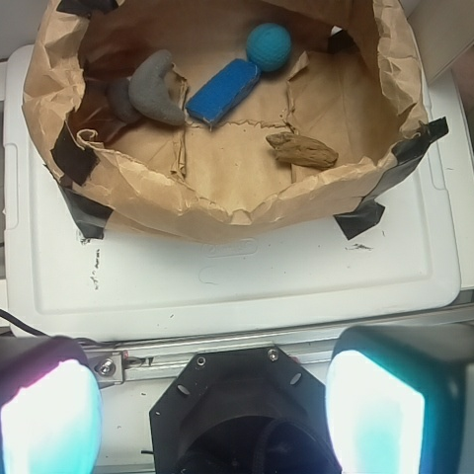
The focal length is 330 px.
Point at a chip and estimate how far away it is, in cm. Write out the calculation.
Position in the image: (302, 150)
Edges: (269, 144), (338, 158)
Span in pixels = √((338 − 269)² + (158 − 144)²) = 70 px
Real span ≈ 6.2 cm
Depth = focal length × real span ÷ span in pixels = 330 × 6.2 ÷ 70 = 29.2 cm
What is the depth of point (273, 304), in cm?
30.1
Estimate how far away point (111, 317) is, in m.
0.307
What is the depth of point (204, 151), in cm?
29.7
